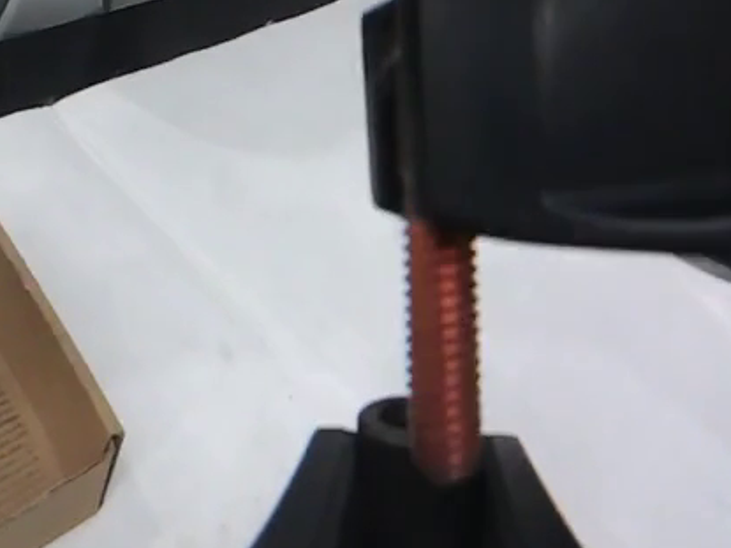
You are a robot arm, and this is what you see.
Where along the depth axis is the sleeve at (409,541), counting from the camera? Around 103mm
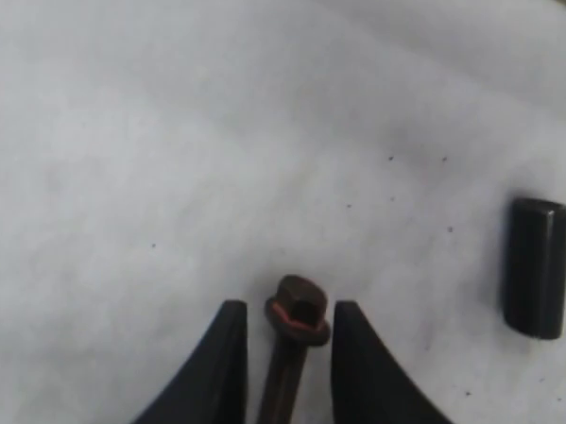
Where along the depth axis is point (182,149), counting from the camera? Around 152mm
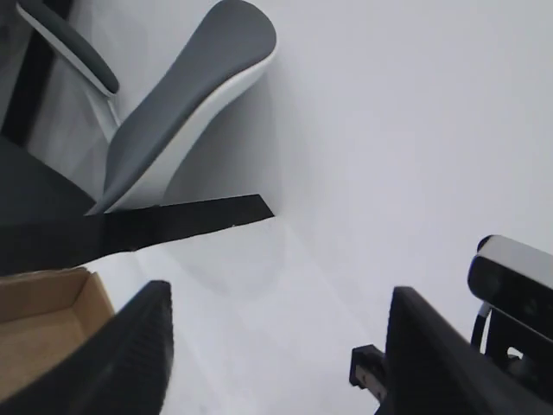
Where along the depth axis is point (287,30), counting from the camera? Around 643mm
